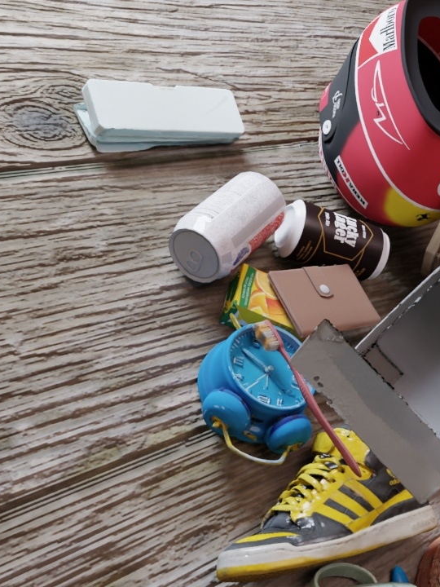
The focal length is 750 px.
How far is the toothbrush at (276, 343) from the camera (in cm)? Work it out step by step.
Edges: (253, 324), (361, 474)
Physical size parallel to the image plane ≈ 17.5 cm
Apparent size = √((361 − 253)² + (474 − 324)²) = 185 px
Depth = focal length × physical size ÷ apparent size = 750 × 17.5 ÷ 185 = 70.9 cm
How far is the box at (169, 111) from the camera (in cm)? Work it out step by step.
Edges: (76, 115), (241, 115)
Physical size parallel to the image plane ≈ 19.8 cm
Apparent size = 241 − 76 = 165 px
Depth = focal length × physical size ÷ apparent size = 750 × 19.8 ÷ 165 = 90.0 cm
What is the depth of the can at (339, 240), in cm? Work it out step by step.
Edges: (279, 226), (387, 262)
Physical size parallel to the image plane ≈ 13.8 cm
Apparent size = √((387 − 279)² + (262 − 226)²) = 114 px
Depth = focal length × physical size ÷ apparent size = 750 × 13.8 ÷ 114 = 90.8 cm
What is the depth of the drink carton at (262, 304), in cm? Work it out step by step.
Edges: (219, 321), (291, 322)
Physical size parallel to the image plane ≈ 7.9 cm
Apparent size = √((291 − 219)² + (322 − 321)²) = 72 px
Depth = focal length × physical size ÷ apparent size = 750 × 7.9 ÷ 72 = 82.3 cm
